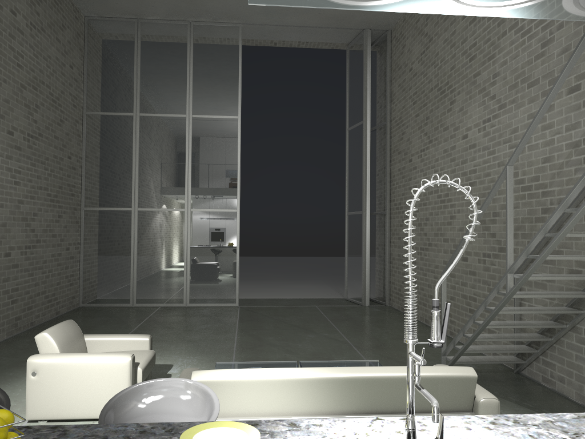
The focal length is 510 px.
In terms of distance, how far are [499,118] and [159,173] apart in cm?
684

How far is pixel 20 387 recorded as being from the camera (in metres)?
5.02

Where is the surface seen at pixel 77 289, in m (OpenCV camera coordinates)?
(-4.35, 1.42, 10.25)

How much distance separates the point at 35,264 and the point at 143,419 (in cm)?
713

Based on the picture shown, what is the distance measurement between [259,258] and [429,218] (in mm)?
21709

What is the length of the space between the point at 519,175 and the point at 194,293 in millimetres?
6954

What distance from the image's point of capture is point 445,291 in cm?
565

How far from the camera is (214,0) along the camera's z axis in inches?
384

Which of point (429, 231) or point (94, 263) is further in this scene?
point (94, 263)

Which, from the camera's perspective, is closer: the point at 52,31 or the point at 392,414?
the point at 392,414

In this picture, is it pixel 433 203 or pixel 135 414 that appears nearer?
pixel 135 414

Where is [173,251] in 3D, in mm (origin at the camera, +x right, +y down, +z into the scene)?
(-2479, 660, 10544)

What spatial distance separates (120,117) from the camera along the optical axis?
10.5 meters

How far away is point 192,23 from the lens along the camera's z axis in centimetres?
1068

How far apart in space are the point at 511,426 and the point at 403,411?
178 centimetres

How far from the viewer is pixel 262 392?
310cm

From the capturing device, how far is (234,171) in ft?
35.1

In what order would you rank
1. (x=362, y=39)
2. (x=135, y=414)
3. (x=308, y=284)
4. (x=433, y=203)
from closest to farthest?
(x=135, y=414) → (x=433, y=203) → (x=362, y=39) → (x=308, y=284)

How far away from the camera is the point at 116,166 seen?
10.5 m

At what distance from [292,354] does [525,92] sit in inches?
165

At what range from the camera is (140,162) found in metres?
10.5

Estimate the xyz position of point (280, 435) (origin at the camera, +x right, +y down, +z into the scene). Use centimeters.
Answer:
(-3, 62, 146)

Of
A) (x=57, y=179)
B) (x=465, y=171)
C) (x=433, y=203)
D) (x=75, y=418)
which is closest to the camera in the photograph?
(x=75, y=418)
